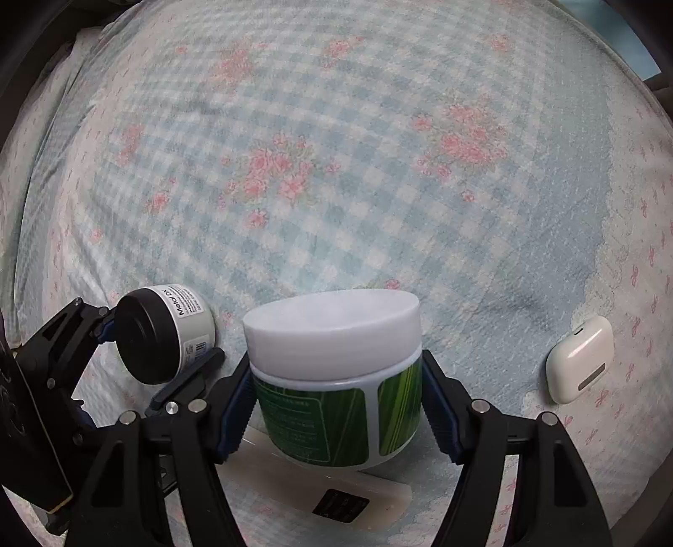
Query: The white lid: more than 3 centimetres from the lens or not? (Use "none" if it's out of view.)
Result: Yes
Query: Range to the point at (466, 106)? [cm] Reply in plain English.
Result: Close to 10.6 centimetres.
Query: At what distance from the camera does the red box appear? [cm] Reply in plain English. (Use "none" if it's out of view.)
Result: none
